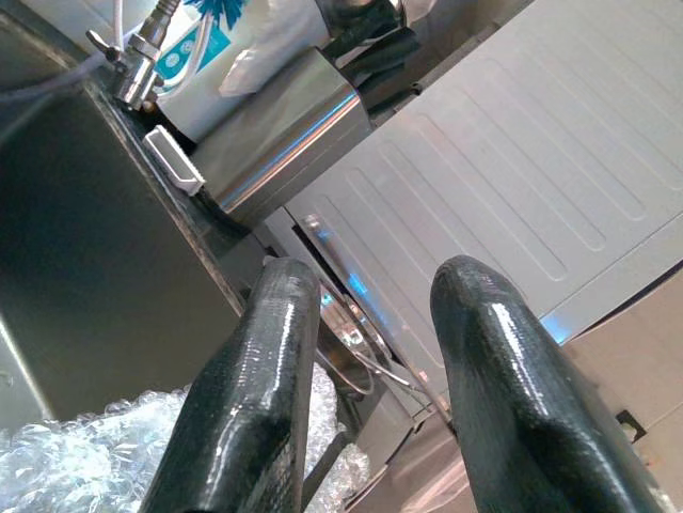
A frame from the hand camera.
Relative to the camera, point [221, 134] sits at a depth of 0.535 meters.
The camera is separated from point [327, 324] by 0.498 meters.
The estimated depth of point [535, 216] from the camera is 0.741 meters.
The depth of point [386, 201] is 0.802 meters.
Seen from the camera, point [613, 313] lies at a depth of 0.723 meters.
